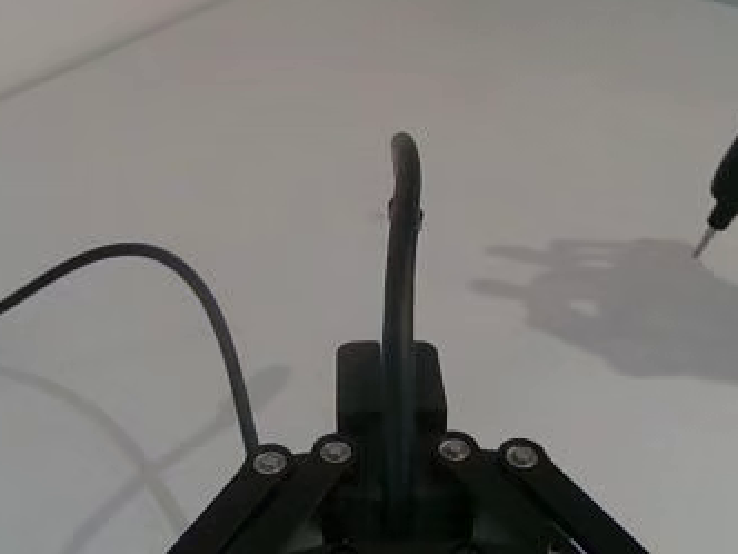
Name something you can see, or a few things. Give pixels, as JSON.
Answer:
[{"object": "cable", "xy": [407, 236]}]

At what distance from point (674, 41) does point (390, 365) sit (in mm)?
675

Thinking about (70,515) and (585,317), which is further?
(585,317)

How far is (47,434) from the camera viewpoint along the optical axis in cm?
35.3

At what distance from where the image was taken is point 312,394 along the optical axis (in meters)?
0.390

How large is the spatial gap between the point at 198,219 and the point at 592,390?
230 millimetres

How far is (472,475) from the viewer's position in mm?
147

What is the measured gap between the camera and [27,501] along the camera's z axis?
1.072 feet

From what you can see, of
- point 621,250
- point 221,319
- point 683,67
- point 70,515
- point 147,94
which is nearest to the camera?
point 70,515

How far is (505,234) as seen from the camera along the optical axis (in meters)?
0.506

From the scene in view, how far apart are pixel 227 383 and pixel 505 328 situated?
141 mm

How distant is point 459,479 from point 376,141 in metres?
0.451

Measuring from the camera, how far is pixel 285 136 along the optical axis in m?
0.573

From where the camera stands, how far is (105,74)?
61.2 centimetres

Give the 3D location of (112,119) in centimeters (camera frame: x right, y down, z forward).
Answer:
(-16.7, -10.2, 56.4)

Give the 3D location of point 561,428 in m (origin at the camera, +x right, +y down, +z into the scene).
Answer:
(0.083, 0.065, 0.381)

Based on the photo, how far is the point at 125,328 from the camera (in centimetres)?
40.9

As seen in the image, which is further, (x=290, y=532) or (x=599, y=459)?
(x=599, y=459)
